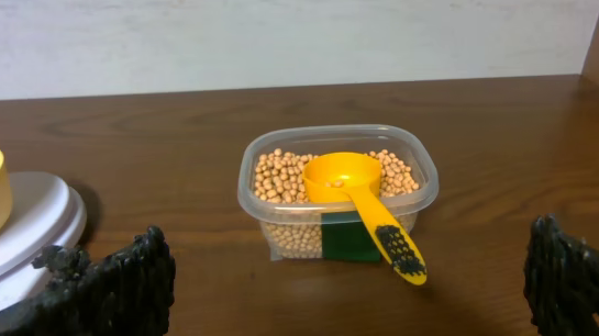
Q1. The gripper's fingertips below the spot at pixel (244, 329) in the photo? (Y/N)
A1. N.

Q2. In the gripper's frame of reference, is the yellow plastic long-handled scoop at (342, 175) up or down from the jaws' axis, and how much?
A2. Down by 9.5 cm.

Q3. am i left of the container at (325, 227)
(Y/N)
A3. N.

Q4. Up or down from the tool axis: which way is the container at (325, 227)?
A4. Down.

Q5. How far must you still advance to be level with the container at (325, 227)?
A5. 14.7 cm.

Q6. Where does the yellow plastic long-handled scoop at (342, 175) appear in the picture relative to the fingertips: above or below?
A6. Above.

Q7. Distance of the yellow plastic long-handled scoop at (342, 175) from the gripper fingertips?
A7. 22.8 cm.

